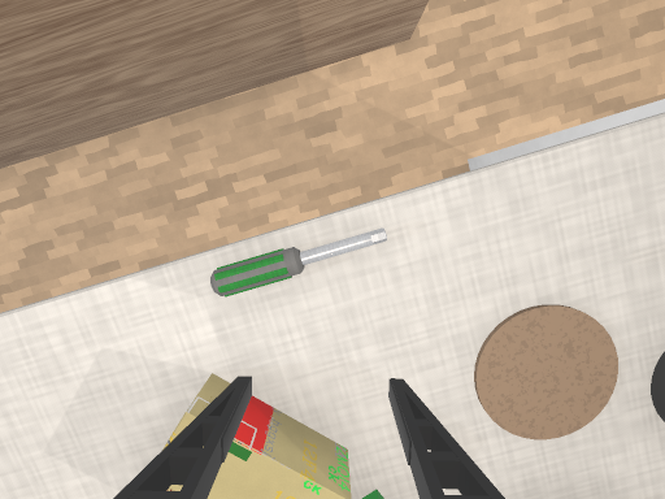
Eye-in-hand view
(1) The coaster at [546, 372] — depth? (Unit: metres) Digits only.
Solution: 0.242
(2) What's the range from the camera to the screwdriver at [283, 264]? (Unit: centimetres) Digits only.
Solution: 21.3
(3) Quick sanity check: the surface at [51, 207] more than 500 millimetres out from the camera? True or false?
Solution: true
